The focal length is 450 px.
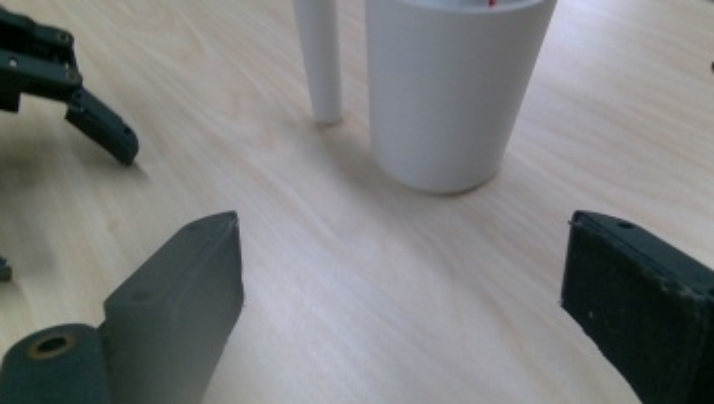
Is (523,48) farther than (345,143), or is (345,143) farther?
(345,143)

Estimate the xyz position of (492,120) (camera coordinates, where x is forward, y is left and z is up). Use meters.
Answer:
(0.190, -0.058, 0.035)

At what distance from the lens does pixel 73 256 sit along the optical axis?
207mm

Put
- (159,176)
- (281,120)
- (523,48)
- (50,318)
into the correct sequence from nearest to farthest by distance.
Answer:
(523,48) < (50,318) < (159,176) < (281,120)

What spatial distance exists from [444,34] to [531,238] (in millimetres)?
103

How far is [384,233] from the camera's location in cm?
21.0

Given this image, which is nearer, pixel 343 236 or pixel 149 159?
pixel 343 236

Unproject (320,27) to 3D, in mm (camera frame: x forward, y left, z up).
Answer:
(215, 17, 83)

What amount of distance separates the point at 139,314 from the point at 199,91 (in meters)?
0.257

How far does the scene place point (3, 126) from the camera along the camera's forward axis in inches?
10.83

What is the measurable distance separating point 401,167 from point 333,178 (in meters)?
0.038

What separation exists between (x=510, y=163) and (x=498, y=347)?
10.6cm

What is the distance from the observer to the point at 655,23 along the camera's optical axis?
0.333 meters

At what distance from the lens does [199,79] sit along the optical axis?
303mm

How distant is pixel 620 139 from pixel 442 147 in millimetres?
123

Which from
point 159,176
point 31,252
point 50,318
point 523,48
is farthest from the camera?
point 159,176

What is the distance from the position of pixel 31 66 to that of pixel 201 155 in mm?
85

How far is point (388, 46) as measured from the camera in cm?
17.4

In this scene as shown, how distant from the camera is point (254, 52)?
323 millimetres

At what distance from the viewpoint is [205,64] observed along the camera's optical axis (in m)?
0.315

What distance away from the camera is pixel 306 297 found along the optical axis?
0.189 metres

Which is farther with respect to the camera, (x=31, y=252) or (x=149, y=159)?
(x=149, y=159)

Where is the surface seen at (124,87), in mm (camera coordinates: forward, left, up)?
(301, 154, 76)
